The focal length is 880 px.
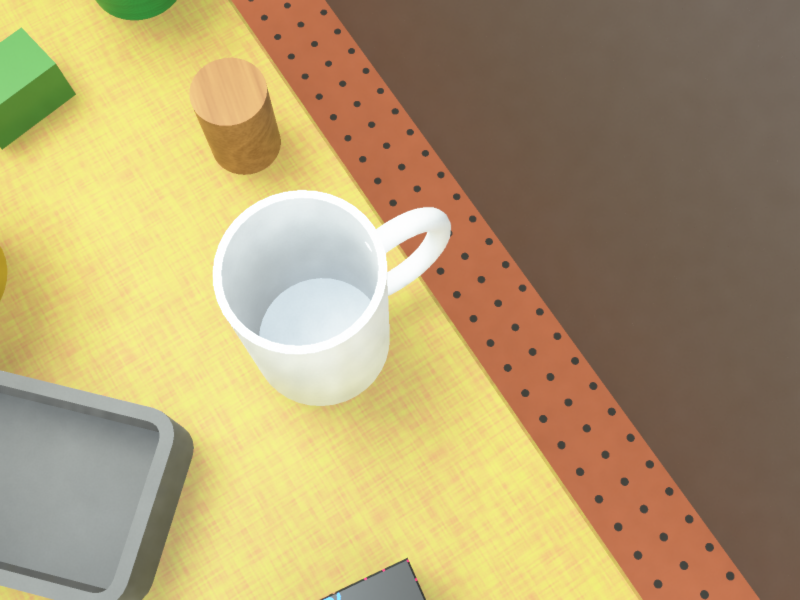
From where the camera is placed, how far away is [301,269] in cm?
40.9

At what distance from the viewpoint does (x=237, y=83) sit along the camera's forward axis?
40.6 cm

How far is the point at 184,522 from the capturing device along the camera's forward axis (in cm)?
39.3

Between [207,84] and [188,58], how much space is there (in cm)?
7.3

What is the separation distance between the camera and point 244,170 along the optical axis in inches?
17.41

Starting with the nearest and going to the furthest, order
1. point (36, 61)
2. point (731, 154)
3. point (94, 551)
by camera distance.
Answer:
point (94, 551) → point (36, 61) → point (731, 154)

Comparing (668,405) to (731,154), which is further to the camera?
(668,405)

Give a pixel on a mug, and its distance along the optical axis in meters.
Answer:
(318, 289), 0.423 meters

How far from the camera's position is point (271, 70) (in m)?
0.466

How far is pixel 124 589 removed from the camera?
0.349 meters

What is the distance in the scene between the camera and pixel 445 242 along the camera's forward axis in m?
0.382

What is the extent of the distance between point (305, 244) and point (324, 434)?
0.090 metres

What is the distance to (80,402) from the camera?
372 millimetres

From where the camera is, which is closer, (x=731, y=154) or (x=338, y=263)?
(x=338, y=263)

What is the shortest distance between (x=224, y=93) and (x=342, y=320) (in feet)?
0.390

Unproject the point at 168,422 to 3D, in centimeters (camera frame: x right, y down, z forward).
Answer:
(-9.8, 5.2, 37.0)

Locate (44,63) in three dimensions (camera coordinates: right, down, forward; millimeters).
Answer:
(-176, -117, 434)

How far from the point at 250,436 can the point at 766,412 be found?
0.531 metres
